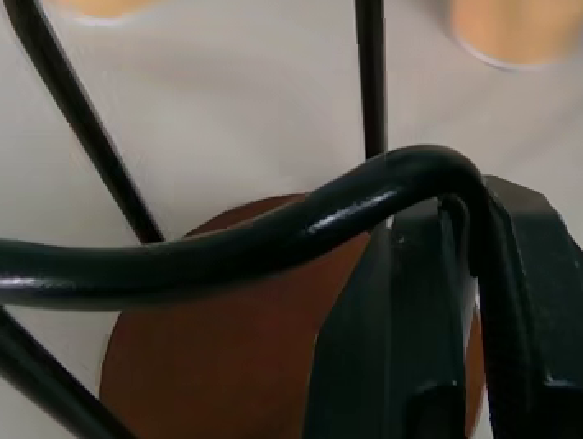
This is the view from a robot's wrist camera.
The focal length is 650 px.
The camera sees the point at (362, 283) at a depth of 7.2 centimetres.
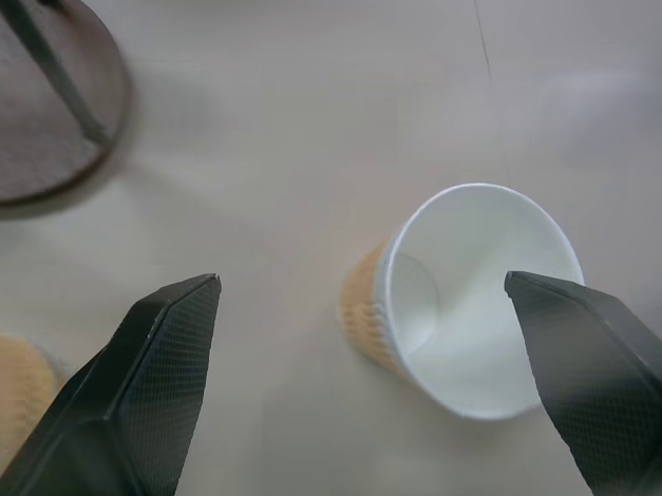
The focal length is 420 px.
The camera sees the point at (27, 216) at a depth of 17.2 centimetres.
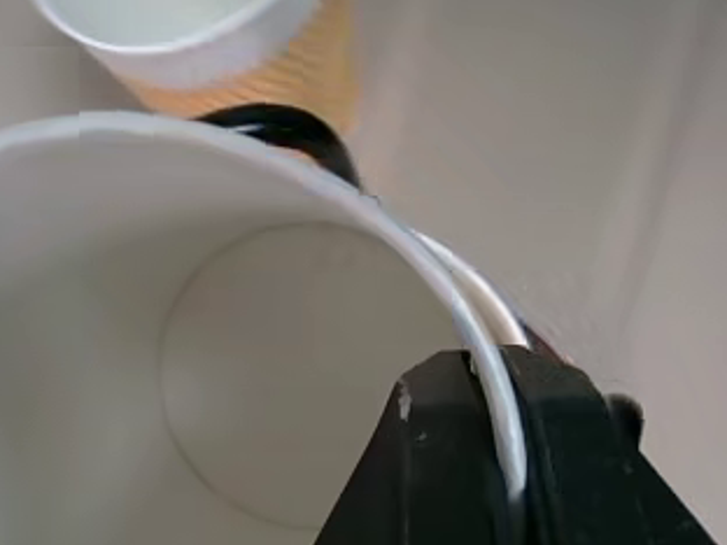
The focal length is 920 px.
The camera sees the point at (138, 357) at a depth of 15.6 centimetres.
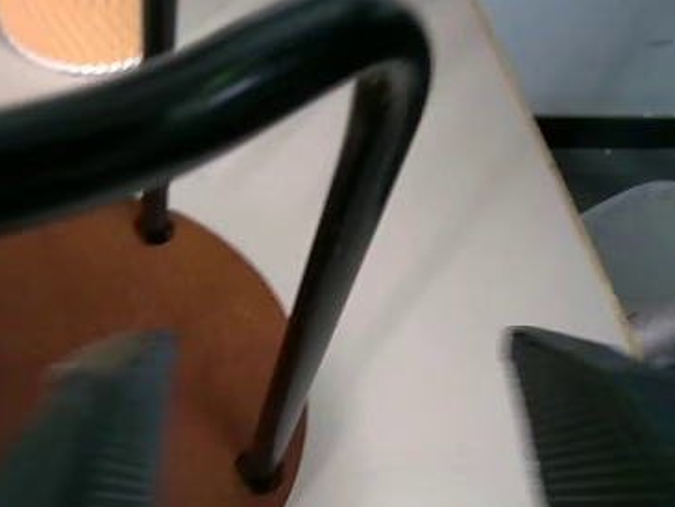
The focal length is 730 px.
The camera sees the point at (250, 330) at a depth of 17.0 centimetres.
